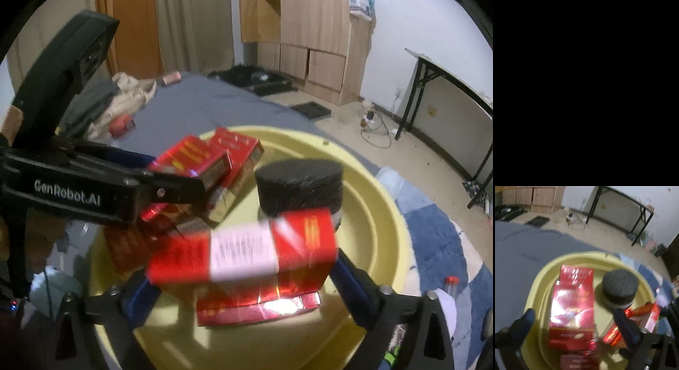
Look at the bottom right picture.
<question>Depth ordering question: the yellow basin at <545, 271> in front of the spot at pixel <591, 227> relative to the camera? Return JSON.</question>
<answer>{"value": true}</answer>
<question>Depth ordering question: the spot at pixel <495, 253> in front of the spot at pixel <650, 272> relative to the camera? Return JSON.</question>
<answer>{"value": true}</answer>
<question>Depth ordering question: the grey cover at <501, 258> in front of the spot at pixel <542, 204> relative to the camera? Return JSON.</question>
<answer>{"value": true}</answer>
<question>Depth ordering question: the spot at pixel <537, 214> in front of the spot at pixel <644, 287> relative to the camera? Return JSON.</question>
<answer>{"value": false}</answer>
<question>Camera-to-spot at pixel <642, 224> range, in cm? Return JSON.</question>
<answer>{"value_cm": 155.7}</answer>
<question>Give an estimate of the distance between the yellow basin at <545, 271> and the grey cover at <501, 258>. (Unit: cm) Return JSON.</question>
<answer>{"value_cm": 12.8}</answer>
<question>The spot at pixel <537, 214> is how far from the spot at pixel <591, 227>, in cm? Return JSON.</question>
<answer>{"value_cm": 84.0}</answer>
